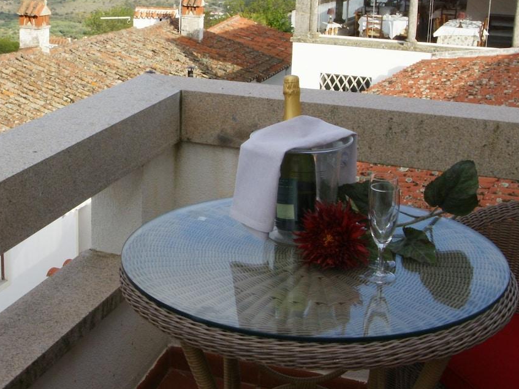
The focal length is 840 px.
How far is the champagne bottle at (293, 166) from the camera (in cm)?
197.3
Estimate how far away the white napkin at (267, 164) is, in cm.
196.8
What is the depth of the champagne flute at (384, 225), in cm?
185.0
